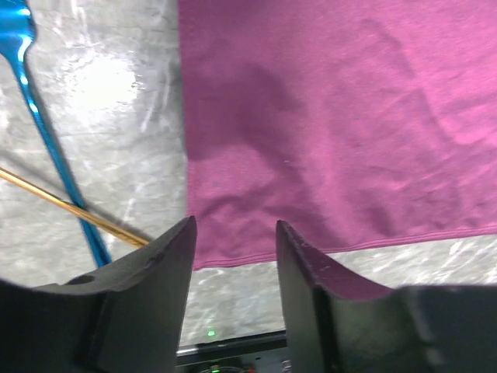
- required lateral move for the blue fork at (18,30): left
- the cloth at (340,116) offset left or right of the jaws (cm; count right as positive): +6.3
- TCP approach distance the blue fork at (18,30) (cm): 5.0
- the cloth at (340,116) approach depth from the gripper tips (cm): 7.4
